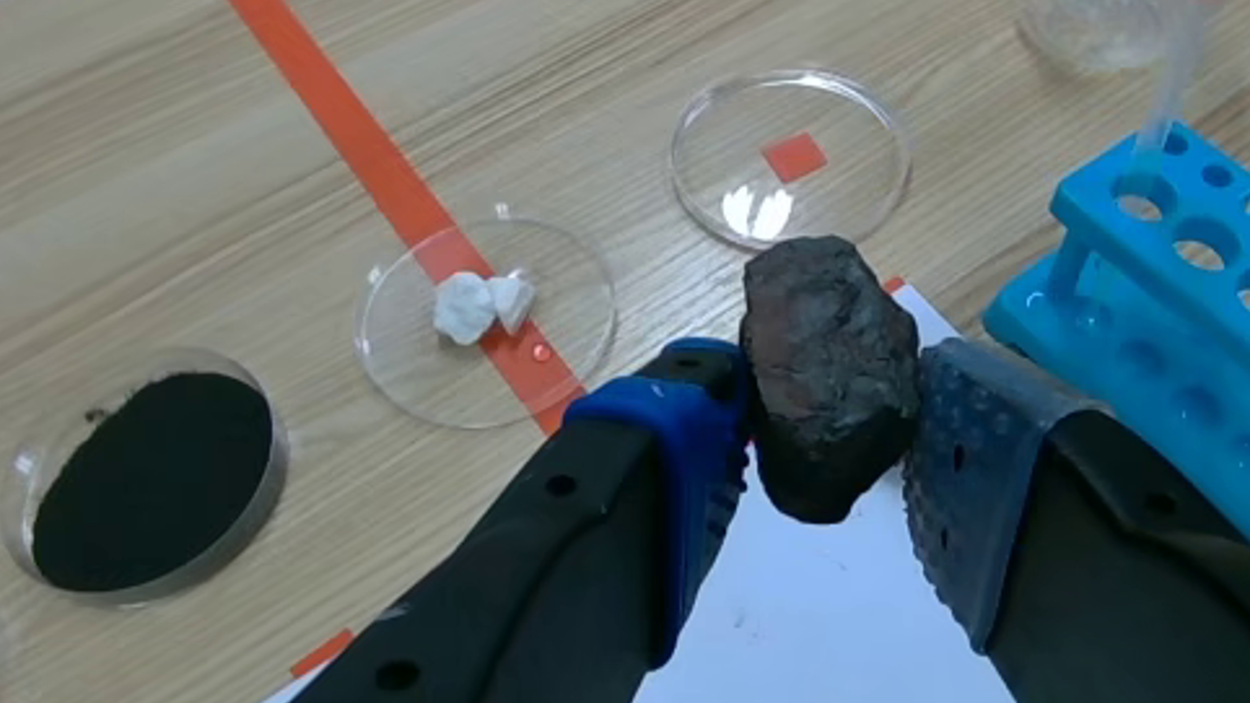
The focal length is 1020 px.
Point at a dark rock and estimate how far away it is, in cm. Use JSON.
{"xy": [828, 346], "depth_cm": 14.2}
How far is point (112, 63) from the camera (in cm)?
44.0
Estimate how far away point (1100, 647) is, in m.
0.103
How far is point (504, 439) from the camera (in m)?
0.335
